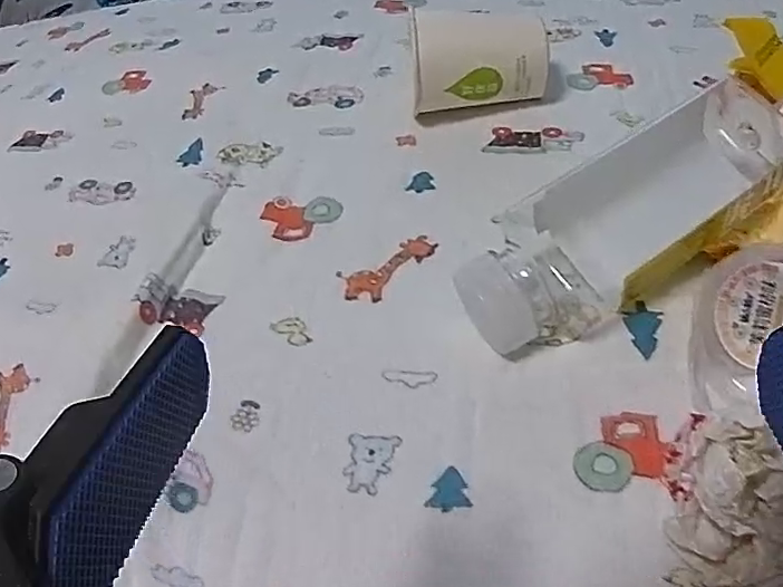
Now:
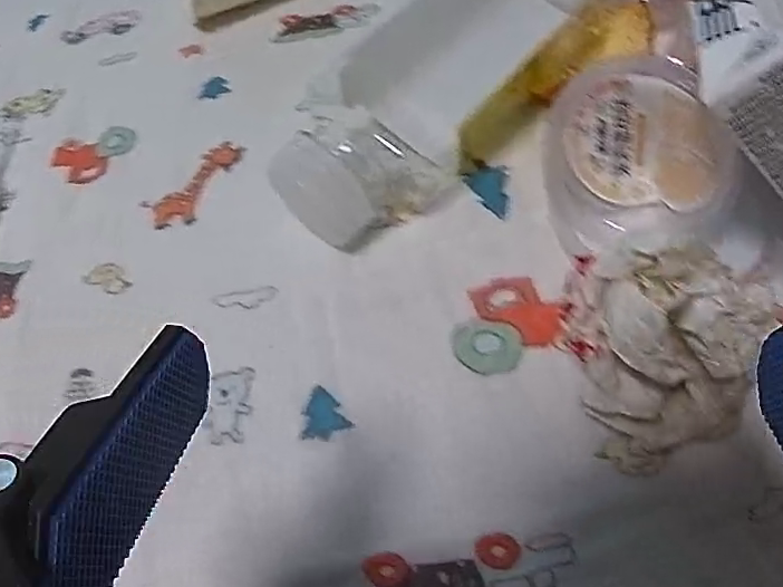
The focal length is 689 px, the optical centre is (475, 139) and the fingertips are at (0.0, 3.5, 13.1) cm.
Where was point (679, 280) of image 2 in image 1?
[767, 454]
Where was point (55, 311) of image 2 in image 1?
[238, 347]
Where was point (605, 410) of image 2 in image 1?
[681, 544]
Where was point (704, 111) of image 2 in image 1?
out of view
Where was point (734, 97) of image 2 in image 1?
out of view
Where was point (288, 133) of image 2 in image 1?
[478, 247]
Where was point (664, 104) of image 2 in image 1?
out of view
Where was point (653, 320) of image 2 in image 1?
[733, 483]
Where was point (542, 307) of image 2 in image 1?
[658, 445]
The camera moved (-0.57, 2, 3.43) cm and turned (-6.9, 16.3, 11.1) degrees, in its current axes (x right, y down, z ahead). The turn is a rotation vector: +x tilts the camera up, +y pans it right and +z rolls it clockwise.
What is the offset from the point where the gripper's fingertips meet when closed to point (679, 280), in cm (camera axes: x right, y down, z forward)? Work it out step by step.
Match in image 1: (767, 454)
Lens distortion: too large to triangulate
Depth ≈ 16.1 cm
Right of the camera ≈ 5.0 cm
Down from the camera ≈ 3.4 cm
Offset = (right, down, depth) - fingertips = (5.0, 3.4, 16.1) - (0.0, 3.5, 13.1) = (5.0, -0.1, 3.0) cm
Between the fingers? no
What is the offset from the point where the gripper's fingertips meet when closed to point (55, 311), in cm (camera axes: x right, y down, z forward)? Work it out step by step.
Match in image 1: (238, 347)
Lens distortion: too large to triangulate
Depth ≈ 22.0 cm
Right of the camera ≈ -15.9 cm
Down from the camera ≈ 6.5 cm
Offset = (right, down, depth) - fingertips = (-15.9, 6.5, 22.0) - (0.0, 3.5, 13.1) = (-15.9, 3.0, 8.9) cm
Between the fingers? no
